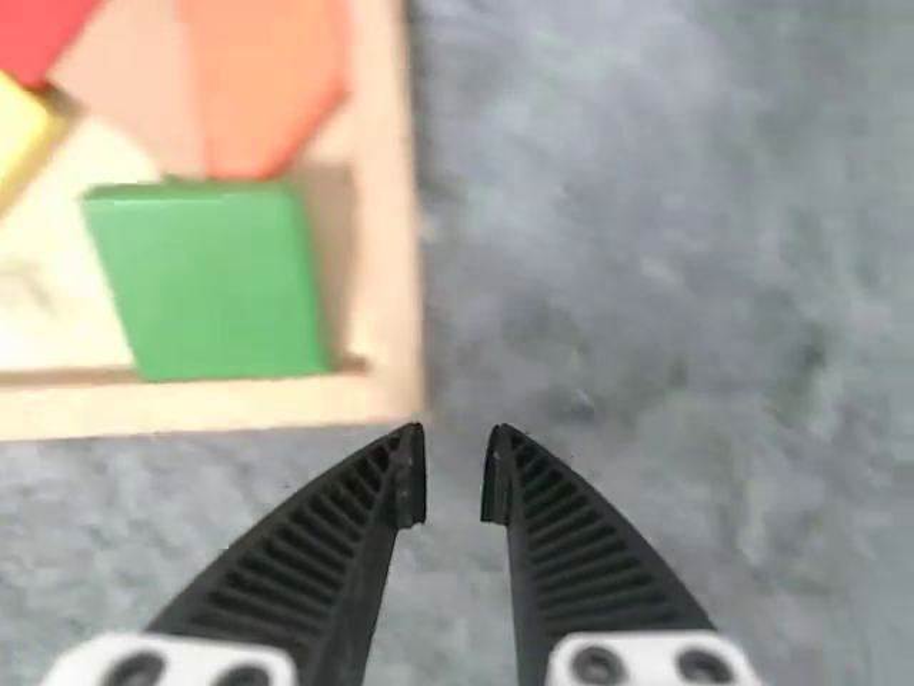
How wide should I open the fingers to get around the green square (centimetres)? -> roughly 4 cm
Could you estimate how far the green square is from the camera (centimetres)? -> roughly 12 cm
